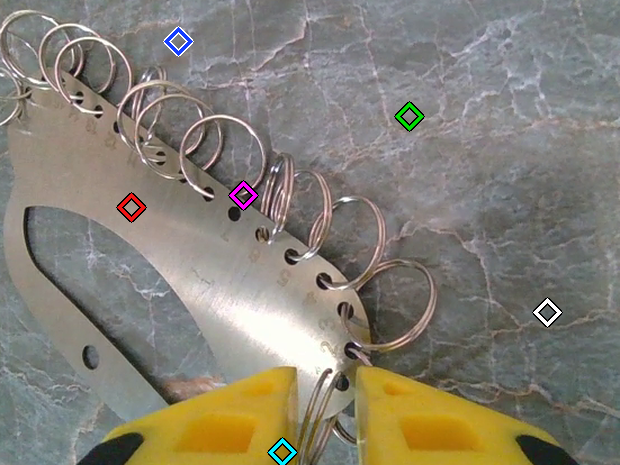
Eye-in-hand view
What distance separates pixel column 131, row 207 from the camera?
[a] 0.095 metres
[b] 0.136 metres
[b] 0.136 metres
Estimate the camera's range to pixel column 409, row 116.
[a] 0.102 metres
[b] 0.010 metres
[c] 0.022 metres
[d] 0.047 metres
[a] 0.102 metres
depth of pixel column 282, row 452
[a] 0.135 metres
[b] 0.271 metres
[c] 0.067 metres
[c] 0.067 metres
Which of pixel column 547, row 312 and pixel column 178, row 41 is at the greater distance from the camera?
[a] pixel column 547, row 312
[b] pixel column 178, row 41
[b] pixel column 178, row 41
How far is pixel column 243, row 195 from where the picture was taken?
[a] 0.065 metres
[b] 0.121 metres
[b] 0.121 metres
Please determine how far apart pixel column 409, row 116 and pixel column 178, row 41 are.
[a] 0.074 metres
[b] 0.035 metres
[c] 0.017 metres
[a] 0.074 metres
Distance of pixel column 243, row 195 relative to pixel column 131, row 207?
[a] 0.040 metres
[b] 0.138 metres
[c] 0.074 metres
[a] 0.040 metres
